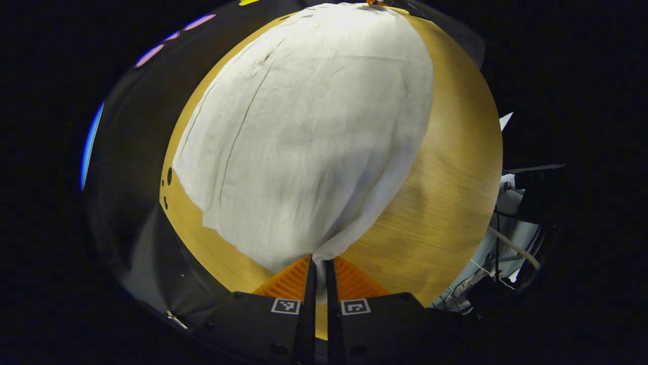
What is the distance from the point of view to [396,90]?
13.3 centimetres

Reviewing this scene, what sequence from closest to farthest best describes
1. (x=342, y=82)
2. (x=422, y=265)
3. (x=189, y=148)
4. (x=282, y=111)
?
(x=422, y=265), (x=342, y=82), (x=282, y=111), (x=189, y=148)

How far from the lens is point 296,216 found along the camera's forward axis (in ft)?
0.536

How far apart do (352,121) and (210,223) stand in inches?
10.74

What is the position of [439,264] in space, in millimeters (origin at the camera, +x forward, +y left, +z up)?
(117, -119, -92)

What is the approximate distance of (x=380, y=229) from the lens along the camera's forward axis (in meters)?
0.142

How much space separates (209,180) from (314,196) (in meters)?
0.191

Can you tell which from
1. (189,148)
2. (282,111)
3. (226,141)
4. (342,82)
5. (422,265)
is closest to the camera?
(422,265)

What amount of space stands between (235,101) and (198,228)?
277 mm

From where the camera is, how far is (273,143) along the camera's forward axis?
176 millimetres

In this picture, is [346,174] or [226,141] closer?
[346,174]

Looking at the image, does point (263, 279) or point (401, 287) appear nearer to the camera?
point (401, 287)

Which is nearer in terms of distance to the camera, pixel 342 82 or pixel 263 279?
pixel 342 82

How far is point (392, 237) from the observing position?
0.138 meters

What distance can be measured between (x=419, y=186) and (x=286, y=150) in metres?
0.143

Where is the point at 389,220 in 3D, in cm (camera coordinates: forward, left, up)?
(14.0, -6.1, -3.7)

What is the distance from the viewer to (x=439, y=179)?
0.126m

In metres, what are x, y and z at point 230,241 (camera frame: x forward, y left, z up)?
(0.199, 0.139, -0.092)

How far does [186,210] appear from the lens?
0.264m

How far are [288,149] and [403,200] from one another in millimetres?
132

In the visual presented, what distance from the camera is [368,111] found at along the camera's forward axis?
0.467ft

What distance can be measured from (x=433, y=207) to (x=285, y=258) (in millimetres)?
169

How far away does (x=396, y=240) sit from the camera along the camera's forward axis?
0.447 ft
